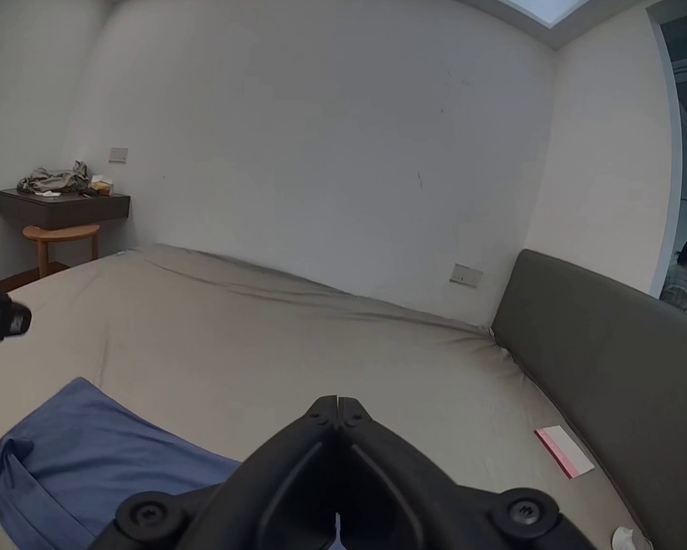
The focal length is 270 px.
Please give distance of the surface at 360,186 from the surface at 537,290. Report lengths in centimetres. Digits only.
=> 98
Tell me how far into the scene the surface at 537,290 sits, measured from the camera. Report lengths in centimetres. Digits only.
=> 107
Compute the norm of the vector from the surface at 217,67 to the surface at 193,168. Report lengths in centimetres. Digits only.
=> 60
